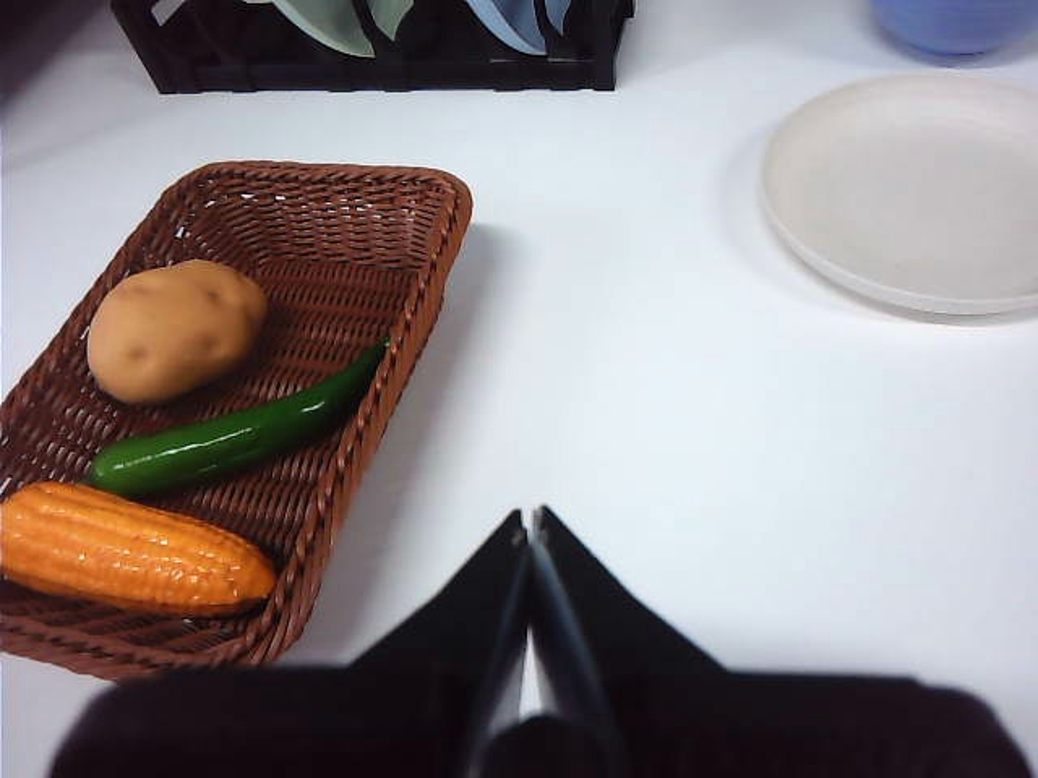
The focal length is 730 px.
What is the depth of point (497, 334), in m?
0.417
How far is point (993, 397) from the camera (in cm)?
35.2
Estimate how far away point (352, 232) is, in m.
0.436
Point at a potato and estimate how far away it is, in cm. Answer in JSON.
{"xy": [175, 326], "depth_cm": 35.1}
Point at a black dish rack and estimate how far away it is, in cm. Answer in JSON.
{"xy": [380, 57], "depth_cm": 56.4}
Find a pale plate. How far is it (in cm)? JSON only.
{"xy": [909, 187], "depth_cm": 43.7}
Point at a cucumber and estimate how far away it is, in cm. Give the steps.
Location: (227, 436)
Edges: (237, 410), (257, 462)
Span in pixels = √((257 - 237)² + (462 - 410)²) = 56 px
Actual span ≈ 2.6 cm
Depth = focal length × actual span / span in pixels = 730 × 2.6 / 56 = 33.9 cm
